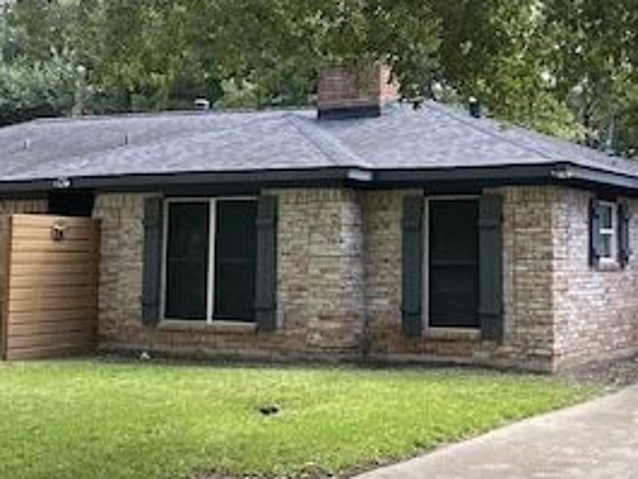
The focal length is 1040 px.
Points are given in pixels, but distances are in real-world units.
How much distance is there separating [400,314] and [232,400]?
3.61 metres

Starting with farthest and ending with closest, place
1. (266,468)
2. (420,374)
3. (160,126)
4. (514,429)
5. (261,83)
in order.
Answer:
(261,83)
(160,126)
(420,374)
(514,429)
(266,468)

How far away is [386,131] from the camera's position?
14.2m

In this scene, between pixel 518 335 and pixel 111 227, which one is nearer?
pixel 518 335

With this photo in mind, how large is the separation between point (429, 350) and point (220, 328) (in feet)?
8.63

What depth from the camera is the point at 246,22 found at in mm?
8513

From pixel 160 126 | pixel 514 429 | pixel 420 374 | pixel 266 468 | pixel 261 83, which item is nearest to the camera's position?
pixel 266 468

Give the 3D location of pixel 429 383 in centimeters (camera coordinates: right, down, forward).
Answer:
(111, 142, 1040)

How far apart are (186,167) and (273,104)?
16092 mm

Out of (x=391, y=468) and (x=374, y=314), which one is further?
(x=374, y=314)

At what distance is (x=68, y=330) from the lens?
13.7 meters

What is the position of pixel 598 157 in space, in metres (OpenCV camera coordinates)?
(3.92, -1.14, 14.28)

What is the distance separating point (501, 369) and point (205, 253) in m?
4.08

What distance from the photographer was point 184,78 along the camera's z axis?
28277 millimetres

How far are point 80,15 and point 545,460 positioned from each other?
224 inches

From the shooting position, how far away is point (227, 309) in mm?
13208

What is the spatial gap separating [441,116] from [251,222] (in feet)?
10.6

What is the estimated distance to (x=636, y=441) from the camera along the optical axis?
7.64m

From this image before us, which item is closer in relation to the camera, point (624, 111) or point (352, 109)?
point (624, 111)

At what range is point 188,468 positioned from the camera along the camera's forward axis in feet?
21.9

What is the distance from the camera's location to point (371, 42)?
308 inches

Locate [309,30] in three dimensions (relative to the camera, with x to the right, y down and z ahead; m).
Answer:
(-0.08, -1.71, 8.45)

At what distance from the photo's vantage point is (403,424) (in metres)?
8.03
